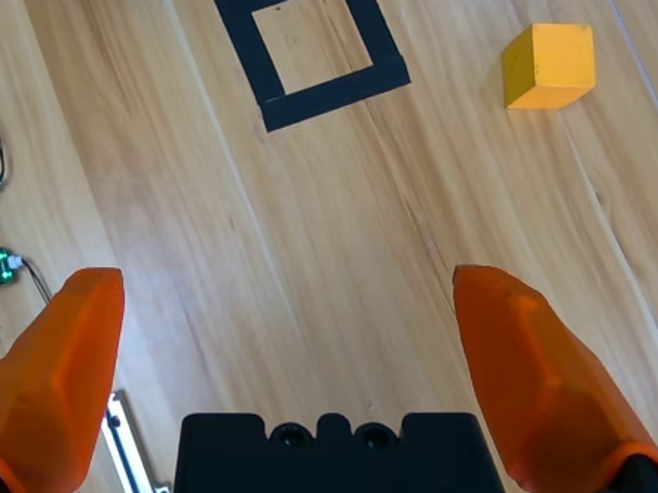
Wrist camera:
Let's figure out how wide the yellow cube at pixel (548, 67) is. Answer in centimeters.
Around 5.7 centimeters
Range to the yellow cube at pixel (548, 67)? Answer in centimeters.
Around 35.0 centimeters
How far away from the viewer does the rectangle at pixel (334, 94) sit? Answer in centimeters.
Around 38.4 centimeters
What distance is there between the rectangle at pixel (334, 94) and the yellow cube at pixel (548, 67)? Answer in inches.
Around 5.1 inches
